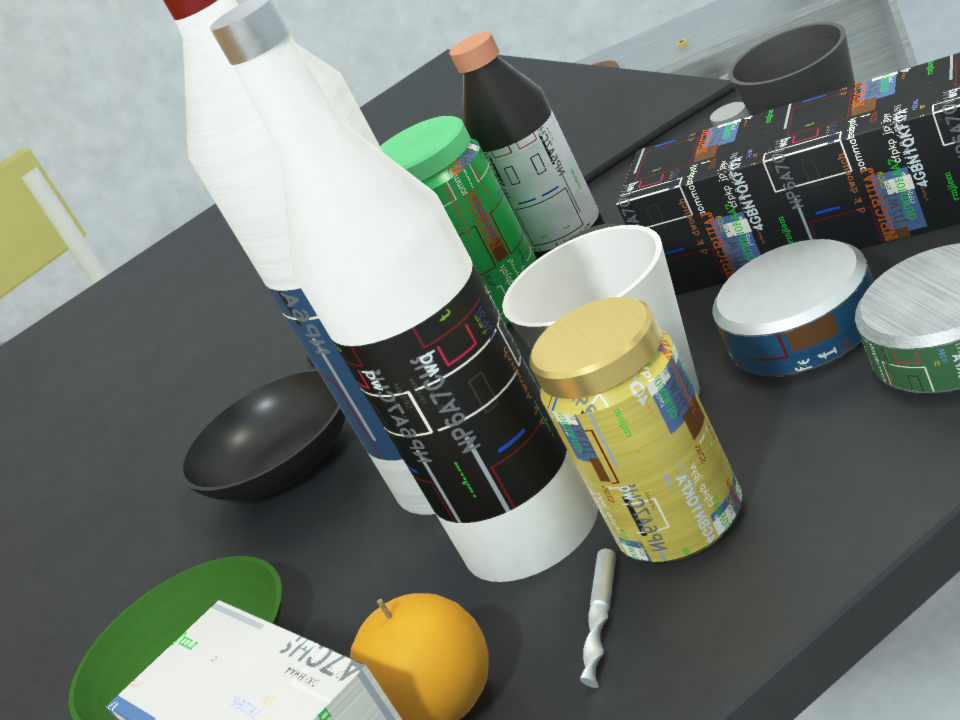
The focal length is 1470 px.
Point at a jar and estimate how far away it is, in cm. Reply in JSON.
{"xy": [636, 429], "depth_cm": 64.5}
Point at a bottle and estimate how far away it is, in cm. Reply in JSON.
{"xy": [523, 146], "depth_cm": 95.7}
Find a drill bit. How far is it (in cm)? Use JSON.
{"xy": [598, 614], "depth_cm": 67.1}
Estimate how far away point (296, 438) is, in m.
0.957
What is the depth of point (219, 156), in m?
0.712
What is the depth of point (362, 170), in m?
0.647
